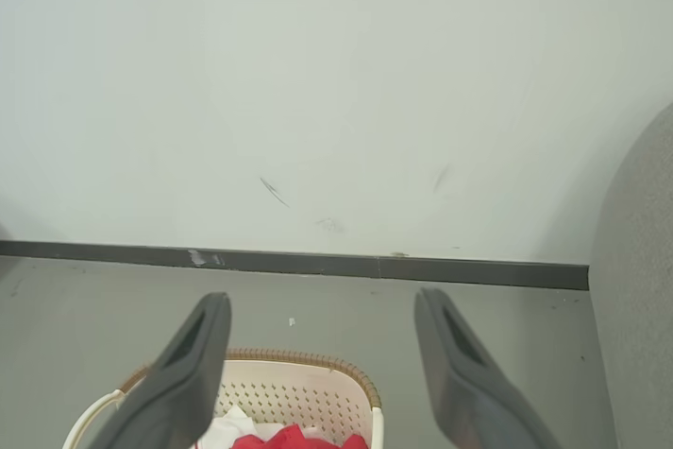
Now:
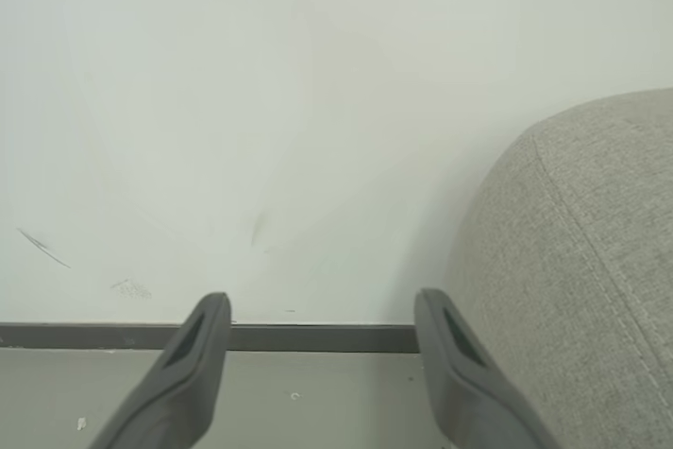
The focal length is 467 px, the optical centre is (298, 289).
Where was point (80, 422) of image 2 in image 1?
[288, 321]
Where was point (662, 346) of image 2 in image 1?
out of view
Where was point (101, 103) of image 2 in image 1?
[343, 83]
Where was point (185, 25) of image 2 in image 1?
[417, 28]
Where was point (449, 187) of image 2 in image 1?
[606, 145]
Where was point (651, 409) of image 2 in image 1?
out of view
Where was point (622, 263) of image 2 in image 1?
out of view
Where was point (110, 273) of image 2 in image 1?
[318, 212]
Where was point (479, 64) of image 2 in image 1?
[639, 51]
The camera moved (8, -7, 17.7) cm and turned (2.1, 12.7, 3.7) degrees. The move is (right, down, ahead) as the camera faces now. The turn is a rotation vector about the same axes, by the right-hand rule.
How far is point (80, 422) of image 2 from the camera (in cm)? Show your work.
In image 1: (288, 321)
Lens distortion: small
Without the rotation = (288, 321) rotated by (-2.1, -12.7, -3.7) degrees = (185, 344)
Shift in x = 185 - 80 = 105 px
Pixels from centre = 185 - 298 = -113 px
Depth = (focal length * move right - pixels from centre * move ahead) / shift = (467 * 8 - (-113) * 17.7) / 105 = (3736 - (-2000.1)) / 105 = 5736.1 / 105 = 54.6 cm
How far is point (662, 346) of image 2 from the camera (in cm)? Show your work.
In image 1: out of view, so can't triangulate
Depth by eye ~ 14.5 cm
